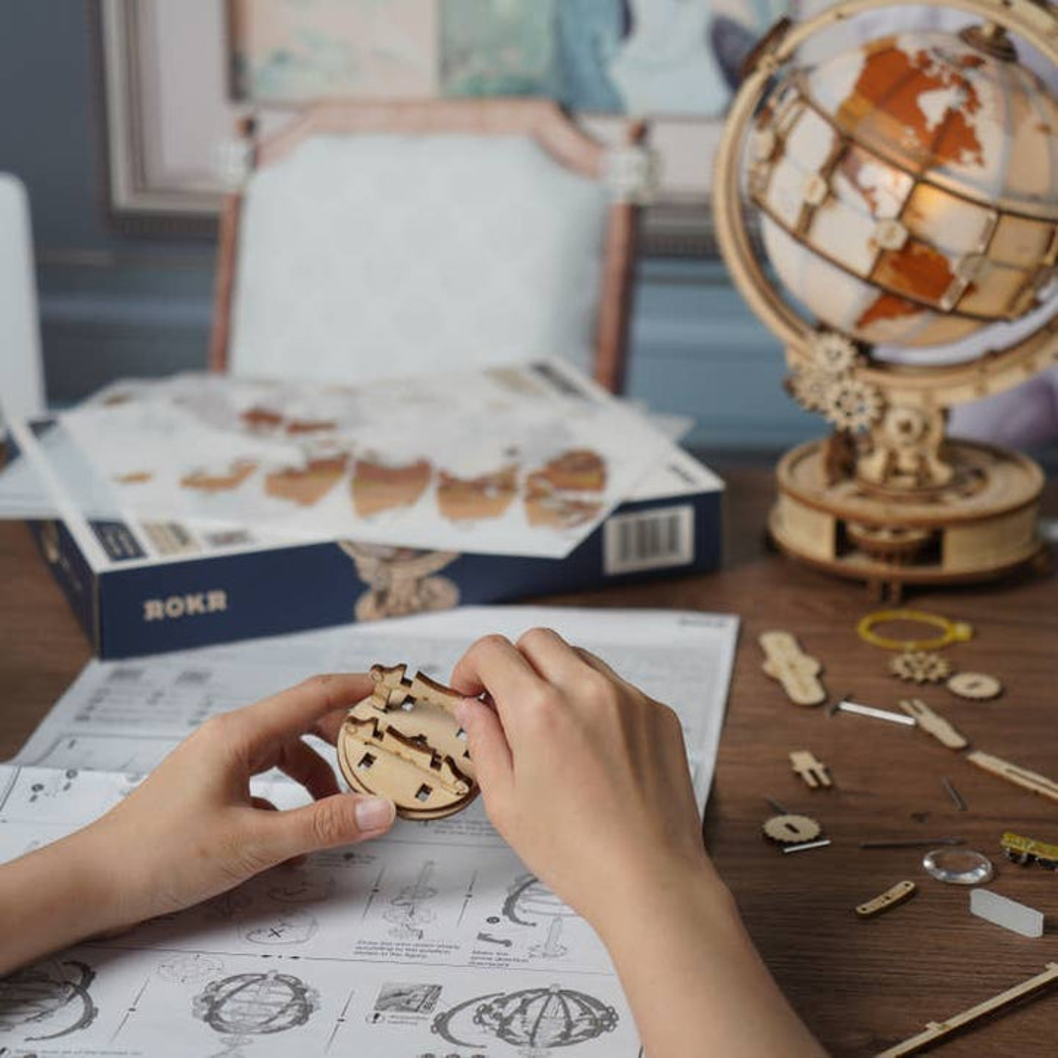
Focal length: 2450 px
the yellow circular ring piece @ (913, 616) z-depth (cm): 112
true distance the small wooden gear piece @ (407, 747) to the white plastic piece @ (1007, 913) (cm): 23
the white plastic piece @ (1007, 913) depth from viewpoint (cm): 89
depth of the product box @ (353, 575) (cm): 111
distance from camera to the small wooden gear piece @ (407, 747) (cm): 90
pixel (318, 228) range from camera (cm): 155
depth at pixel (932, 153) (cm): 107
pixel (598, 761) observed depth (cm): 85
